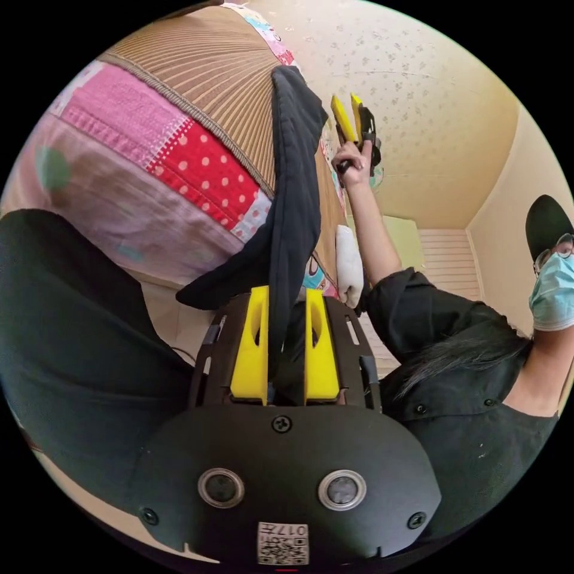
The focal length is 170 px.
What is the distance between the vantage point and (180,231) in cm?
19.4

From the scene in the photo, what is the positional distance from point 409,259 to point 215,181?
295.3cm

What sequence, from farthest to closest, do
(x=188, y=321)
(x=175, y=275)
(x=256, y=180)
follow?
(x=188, y=321)
(x=175, y=275)
(x=256, y=180)

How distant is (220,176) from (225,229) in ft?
0.242

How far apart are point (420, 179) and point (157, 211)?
9.341 ft

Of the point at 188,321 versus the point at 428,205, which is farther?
the point at 428,205

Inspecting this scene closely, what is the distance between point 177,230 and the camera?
19.1cm

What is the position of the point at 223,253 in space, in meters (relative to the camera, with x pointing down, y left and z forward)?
(-0.068, 0.111, 0.270)

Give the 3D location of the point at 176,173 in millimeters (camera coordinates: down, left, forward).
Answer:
(-120, 112, 120)

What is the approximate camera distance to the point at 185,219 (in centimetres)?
17.4

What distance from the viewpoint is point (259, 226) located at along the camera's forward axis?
0.251 meters

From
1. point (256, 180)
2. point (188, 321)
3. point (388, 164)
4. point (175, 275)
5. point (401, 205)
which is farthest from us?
point (401, 205)

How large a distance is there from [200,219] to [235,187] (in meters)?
0.060

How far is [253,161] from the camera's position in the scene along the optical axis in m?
0.187

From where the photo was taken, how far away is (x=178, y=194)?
5.45 inches

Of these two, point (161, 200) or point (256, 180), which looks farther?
point (256, 180)

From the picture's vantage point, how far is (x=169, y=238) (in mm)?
206

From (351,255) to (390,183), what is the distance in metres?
1.989

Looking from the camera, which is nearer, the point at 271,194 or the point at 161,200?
the point at 161,200

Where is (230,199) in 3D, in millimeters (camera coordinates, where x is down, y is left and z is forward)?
(-118, 74, 185)

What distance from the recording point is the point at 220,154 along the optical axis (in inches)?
5.57

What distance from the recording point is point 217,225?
20.1 cm

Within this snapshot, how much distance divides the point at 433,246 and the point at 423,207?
2.581 ft
